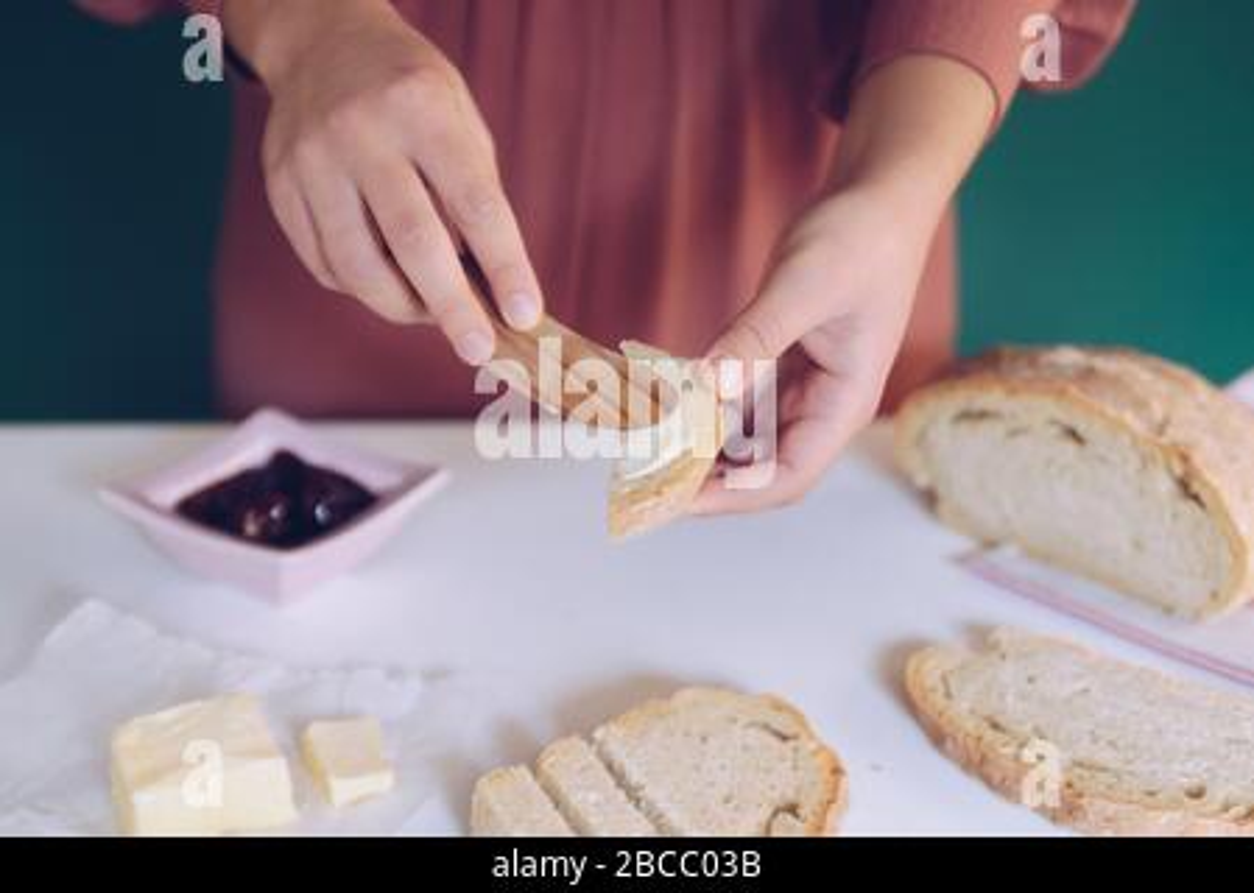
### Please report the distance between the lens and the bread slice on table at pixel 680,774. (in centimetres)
85.4

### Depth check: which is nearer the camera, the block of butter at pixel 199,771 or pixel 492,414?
block of butter at pixel 199,771

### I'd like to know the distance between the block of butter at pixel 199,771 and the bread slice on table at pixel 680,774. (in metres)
0.175

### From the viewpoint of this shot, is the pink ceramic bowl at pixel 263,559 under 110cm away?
Yes.

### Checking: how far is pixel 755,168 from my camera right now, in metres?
1.079

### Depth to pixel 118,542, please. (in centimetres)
97.4

